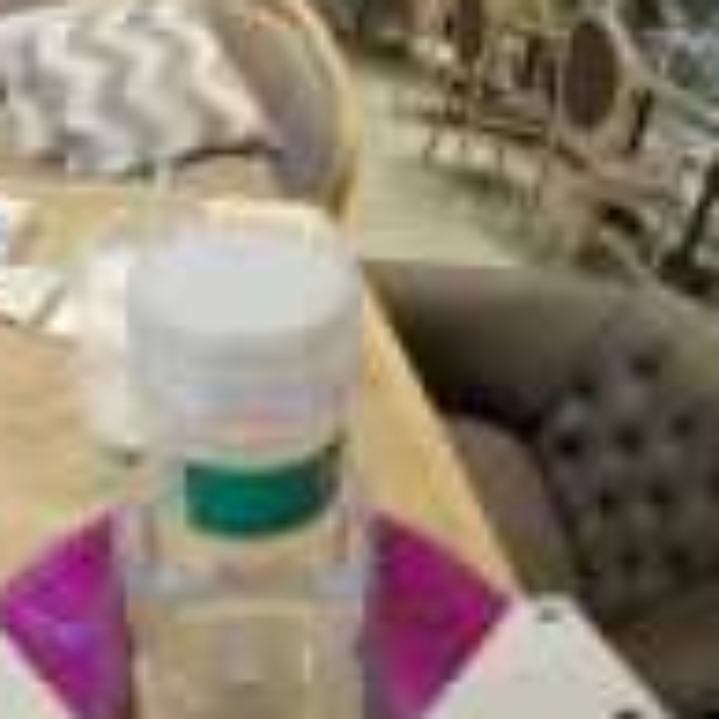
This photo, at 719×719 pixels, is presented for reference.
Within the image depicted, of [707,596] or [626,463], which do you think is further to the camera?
[626,463]

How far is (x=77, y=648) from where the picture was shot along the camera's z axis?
3.60 inches

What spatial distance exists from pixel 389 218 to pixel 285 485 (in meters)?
2.492

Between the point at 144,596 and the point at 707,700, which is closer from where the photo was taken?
the point at 144,596

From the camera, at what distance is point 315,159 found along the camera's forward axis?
43.40 inches

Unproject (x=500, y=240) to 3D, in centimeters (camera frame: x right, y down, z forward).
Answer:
(59.0, -47.0, 260.4)

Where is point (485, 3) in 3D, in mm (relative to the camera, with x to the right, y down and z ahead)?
(613, -1519, 2510)

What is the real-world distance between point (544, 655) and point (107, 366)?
9.93 inches

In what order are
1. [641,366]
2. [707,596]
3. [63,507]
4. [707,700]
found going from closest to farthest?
[63,507], [707,700], [707,596], [641,366]

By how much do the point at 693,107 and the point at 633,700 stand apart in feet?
10.213

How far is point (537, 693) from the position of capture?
0.086m

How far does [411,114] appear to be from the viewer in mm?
3895

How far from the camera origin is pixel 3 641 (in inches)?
3.43

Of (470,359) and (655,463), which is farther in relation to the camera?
(470,359)

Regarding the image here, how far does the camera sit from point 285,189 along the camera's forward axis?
1198 millimetres

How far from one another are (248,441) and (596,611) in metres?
0.700

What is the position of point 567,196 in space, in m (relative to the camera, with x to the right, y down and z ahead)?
(1.151, -0.838, 3.321)

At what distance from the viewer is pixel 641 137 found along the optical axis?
9.976 ft

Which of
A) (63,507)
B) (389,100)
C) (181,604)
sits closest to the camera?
(181,604)

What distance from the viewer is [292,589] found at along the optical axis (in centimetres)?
10.9

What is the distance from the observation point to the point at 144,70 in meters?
1.083

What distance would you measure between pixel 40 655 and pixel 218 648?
0.034 metres

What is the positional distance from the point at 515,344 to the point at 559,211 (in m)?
2.523
